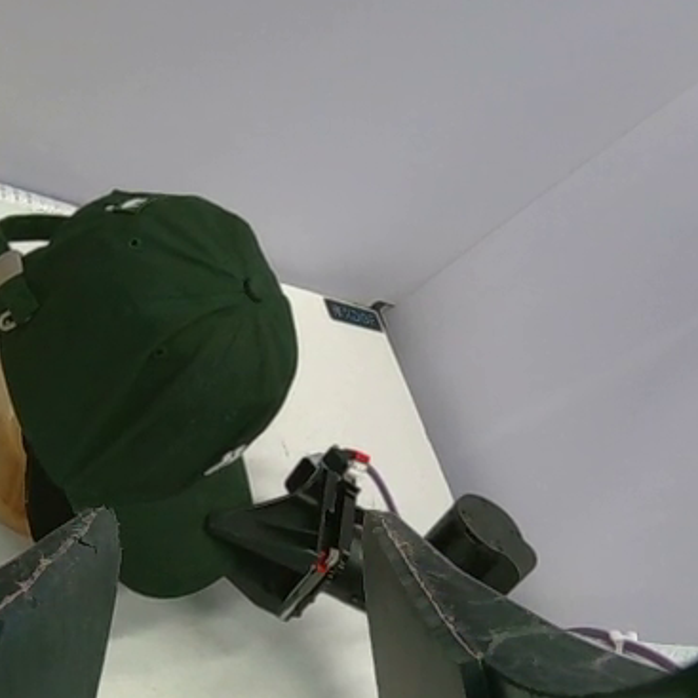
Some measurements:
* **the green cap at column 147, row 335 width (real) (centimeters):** 16
